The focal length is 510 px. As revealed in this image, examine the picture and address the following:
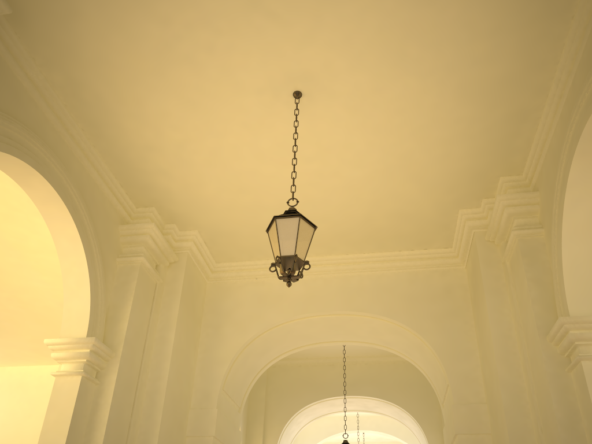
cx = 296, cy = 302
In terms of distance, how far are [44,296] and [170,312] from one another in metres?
4.34

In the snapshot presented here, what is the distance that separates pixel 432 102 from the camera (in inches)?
229

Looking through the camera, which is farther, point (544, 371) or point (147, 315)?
point (147, 315)

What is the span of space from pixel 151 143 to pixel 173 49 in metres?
1.46

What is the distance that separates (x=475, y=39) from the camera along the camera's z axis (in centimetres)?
513

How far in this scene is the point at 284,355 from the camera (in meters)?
9.65

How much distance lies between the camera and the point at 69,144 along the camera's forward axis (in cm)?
628

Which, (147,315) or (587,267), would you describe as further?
(147,315)

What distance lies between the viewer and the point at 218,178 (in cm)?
708

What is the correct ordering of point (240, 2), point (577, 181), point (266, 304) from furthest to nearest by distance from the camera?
point (266, 304), point (577, 181), point (240, 2)

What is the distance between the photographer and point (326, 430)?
17.3 metres

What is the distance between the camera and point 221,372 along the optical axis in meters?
8.22

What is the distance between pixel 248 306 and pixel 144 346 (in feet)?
6.73

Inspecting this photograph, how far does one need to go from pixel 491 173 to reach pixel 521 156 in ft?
1.39

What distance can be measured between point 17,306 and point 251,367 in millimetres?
5707

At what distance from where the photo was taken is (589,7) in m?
4.70

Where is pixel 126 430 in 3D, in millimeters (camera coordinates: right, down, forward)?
(-2231, 1686, 6656)

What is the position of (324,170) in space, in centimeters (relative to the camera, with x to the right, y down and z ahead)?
(39, -180, 686)

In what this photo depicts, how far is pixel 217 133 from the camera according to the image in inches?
250

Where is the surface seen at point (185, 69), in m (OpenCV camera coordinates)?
(-1.21, -2.56, 5.55)

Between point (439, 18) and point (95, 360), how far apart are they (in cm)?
543

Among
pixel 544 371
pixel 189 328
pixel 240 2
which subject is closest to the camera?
pixel 240 2

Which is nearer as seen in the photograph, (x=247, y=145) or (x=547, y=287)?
(x=547, y=287)
